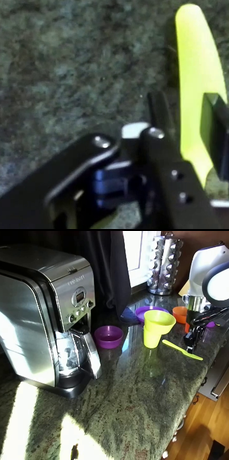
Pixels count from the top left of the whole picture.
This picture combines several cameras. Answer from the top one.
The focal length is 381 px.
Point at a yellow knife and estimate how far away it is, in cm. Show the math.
Position in the image: (199, 67)
Edge pixels: (179, 96), (226, 94)
Apparent span = √((226 − 179)² + (96 − 94)²) = 47 px
Actual span ≈ 2.1 cm
Depth = focal length × actual span / apparent span = 381 × 2.1 / 47 = 17.0 cm
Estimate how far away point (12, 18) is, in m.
0.172
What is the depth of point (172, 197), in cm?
8.9
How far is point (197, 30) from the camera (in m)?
0.169
